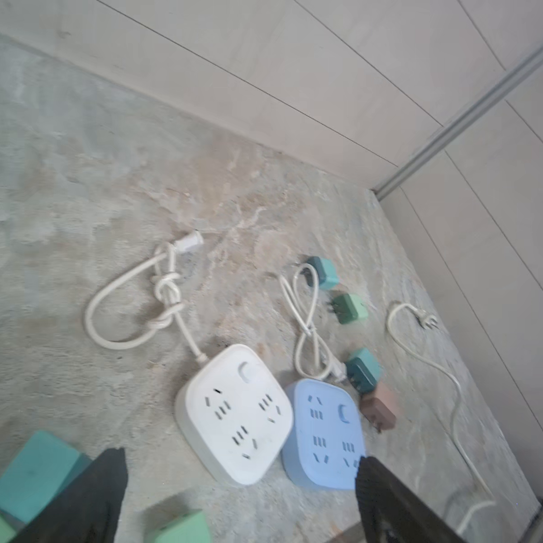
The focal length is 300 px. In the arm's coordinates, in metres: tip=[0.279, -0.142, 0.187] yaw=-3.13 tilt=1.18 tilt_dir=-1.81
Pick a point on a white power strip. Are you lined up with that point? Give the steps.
White power strip: pixel (233, 410)
Where the gripper would land, going straight down: (106, 504)
Gap right in the image ~ 0.085 m
Gap up in the image ~ 0.066 m
Image right, in the arm's axes = (cos(yaw), sin(yaw)) = (cos(-3.13), sin(-3.13)) = (-1.000, -0.012)
Image up, in the arm's axes = (-sin(yaw), cos(yaw)) = (0.012, -1.000)
Move = gap right * image right + gap up * image up = 0.085 * (-1.000, -0.012) + 0.066 * (0.012, -1.000) = (-0.084, -0.067) m
Target = tip + move = (0.279, -0.142) + (-0.084, -0.067) = (0.195, -0.209) m
Length of the move = sqrt((-0.084)**2 + (-0.067)**2) = 0.107 m
Lined up (within 0.02 m)? 0.107 >= 0.02, so no
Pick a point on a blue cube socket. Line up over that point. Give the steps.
Blue cube socket: pixel (324, 449)
Where the gripper would land, going straight down: (106, 504)
Gap right in the image ~ 0.193 m
Gap up in the image ~ 0.046 m
Image right, in the arm's axes = (cos(yaw), sin(yaw)) = (cos(-3.13), sin(-3.13)) = (-1.000, -0.012)
Image up, in the arm's axes = (-sin(yaw), cos(yaw)) = (0.012, -1.000)
Move = gap right * image right + gap up * image up = 0.193 * (-1.000, -0.012) + 0.046 * (0.012, -1.000) = (-0.192, -0.048) m
Target = tip + move = (0.279, -0.142) + (-0.192, -0.048) = (0.087, -0.190) m
Length of the move = sqrt((-0.192)**2 + (-0.048)**2) = 0.198 m
Already lined up (within 0.02 m)? 0.198 >= 0.02, so no
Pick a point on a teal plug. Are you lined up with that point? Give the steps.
Teal plug: pixel (363, 366)
Where the gripper would land, going straight down: (106, 504)
Gap right in the image ~ 0.292 m
Gap up in the image ~ 0.151 m
Image right, in the arm's axes = (cos(yaw), sin(yaw)) = (cos(-3.13), sin(-3.13)) = (-1.000, -0.012)
Image up, in the arm's axes = (-sin(yaw), cos(yaw)) = (0.012, -1.000)
Move = gap right * image right + gap up * image up = 0.292 * (-1.000, -0.012) + 0.151 * (0.012, -1.000) = (-0.290, -0.155) m
Target = tip + move = (0.279, -0.142) + (-0.290, -0.155) = (-0.011, -0.297) m
Length of the move = sqrt((-0.290)**2 + (-0.155)**2) = 0.329 m
Lined up (within 0.02 m)? 0.329 >= 0.02, so no
